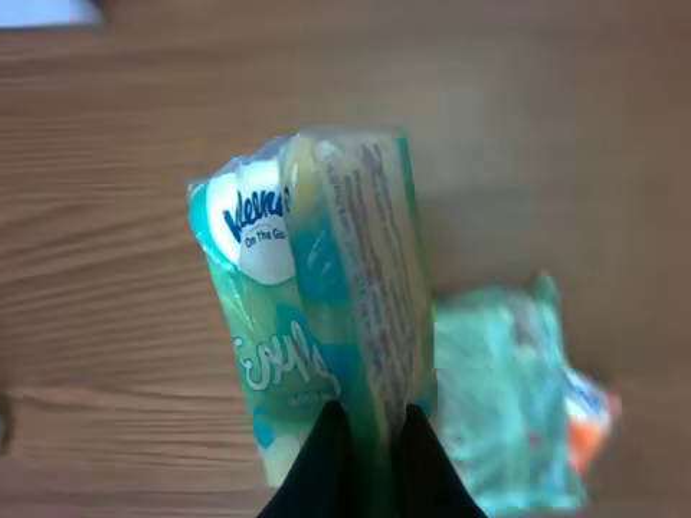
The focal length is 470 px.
In the depth comparison of the spot at x=662, y=320 and the spot at x=28, y=30, the closer one is the spot at x=662, y=320.
The distance between the camera and the spot at x=297, y=46 comes out to 29.0 centimetres.
In the real scene, the spot at x=297, y=46 and the spot at x=662, y=320 are separated by 28.0 centimetres, point to point.
In this image, the depth of the spot at x=209, y=379 is roughly 31.3 centimetres.
The spot at x=137, y=338 lies at roughly 31.8 centimetres from the camera.
Along the camera's viewing axis, the spot at x=105, y=350 is 32.2 centimetres out.
